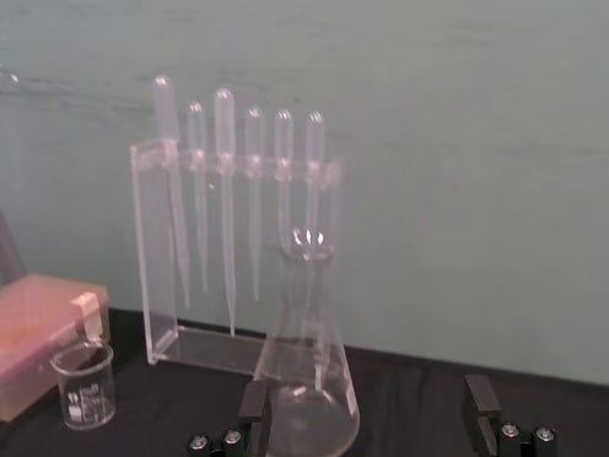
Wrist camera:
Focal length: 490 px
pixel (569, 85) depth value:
55.3 cm
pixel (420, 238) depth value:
66.8 cm
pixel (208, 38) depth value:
66.0 cm
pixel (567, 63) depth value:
54.5 cm
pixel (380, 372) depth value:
42.3 cm
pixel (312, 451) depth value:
33.3 cm
